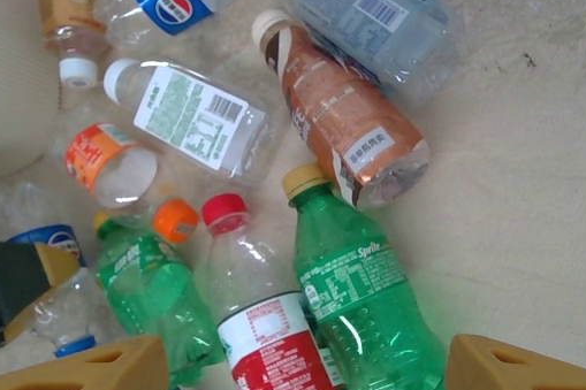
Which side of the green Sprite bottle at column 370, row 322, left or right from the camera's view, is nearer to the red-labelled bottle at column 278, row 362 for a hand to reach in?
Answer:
left
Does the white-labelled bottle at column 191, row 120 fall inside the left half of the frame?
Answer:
yes
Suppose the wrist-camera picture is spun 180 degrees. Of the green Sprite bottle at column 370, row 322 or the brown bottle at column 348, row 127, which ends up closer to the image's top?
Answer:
the green Sprite bottle
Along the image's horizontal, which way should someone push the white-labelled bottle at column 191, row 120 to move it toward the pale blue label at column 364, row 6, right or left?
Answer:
right
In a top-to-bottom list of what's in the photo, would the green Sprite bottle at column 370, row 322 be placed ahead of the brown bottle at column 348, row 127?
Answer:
no
